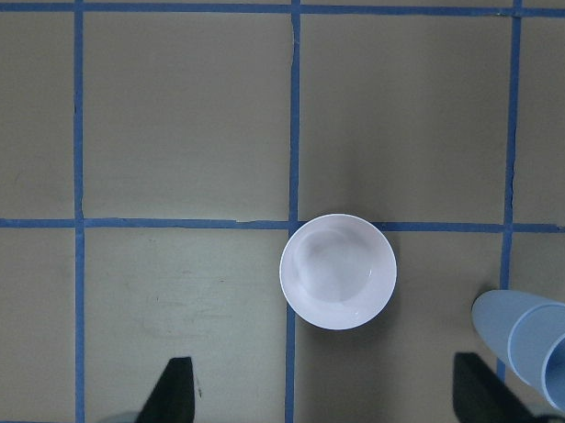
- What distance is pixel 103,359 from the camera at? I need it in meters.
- 0.497 m
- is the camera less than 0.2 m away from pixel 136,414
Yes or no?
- No
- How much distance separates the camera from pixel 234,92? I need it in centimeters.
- 47.2 cm
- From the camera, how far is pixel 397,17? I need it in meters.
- 0.461 m
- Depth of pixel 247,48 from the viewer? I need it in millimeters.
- 468 mm
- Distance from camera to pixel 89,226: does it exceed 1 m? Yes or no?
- No
